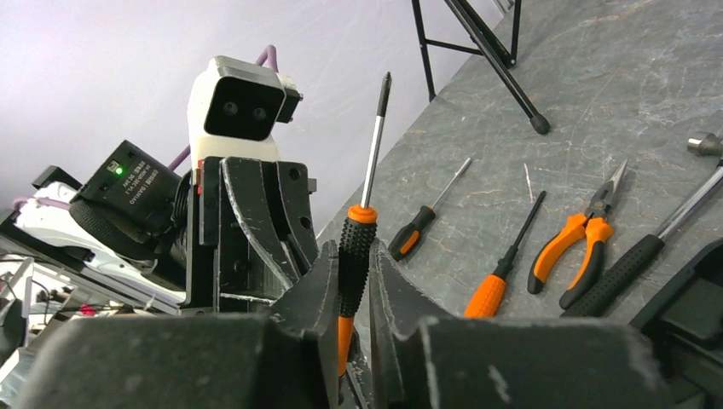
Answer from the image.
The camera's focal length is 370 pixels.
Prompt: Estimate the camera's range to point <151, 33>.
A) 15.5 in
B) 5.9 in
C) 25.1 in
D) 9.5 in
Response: C) 25.1 in

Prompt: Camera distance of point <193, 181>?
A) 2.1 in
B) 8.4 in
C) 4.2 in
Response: B) 8.4 in

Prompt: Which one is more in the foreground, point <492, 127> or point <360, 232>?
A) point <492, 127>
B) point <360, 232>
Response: B) point <360, 232>

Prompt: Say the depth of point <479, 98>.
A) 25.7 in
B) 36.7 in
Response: A) 25.7 in

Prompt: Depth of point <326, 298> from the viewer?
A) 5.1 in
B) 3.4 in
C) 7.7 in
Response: B) 3.4 in

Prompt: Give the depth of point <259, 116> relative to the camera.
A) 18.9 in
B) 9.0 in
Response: B) 9.0 in

